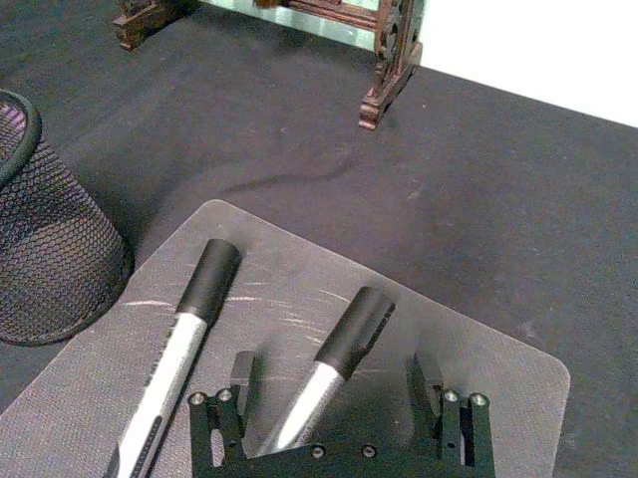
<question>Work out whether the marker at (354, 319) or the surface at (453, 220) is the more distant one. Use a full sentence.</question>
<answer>Between the marker at (354, 319) and the surface at (453, 220), the more distant from the lens is the surface at (453, 220).</answer>
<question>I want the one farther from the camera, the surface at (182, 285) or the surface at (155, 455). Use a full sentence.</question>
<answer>Of the surface at (182, 285) and the surface at (155, 455), the one farther from the camera is the surface at (182, 285).</answer>
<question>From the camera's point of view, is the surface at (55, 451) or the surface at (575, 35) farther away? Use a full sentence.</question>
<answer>Of the surface at (575, 35) and the surface at (55, 451), the more remote from the camera is the surface at (575, 35).</answer>
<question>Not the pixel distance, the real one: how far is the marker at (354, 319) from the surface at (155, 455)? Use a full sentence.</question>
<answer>From the marker at (354, 319) to the surface at (155, 455) it is 10.7 cm.</answer>
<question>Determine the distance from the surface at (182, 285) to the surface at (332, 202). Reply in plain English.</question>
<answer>Straight-line distance, the surface at (182, 285) to the surface at (332, 202): 10.4 cm.</answer>
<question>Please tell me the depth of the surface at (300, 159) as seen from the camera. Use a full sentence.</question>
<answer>The camera depth at the surface at (300, 159) is 27.5 cm.</answer>
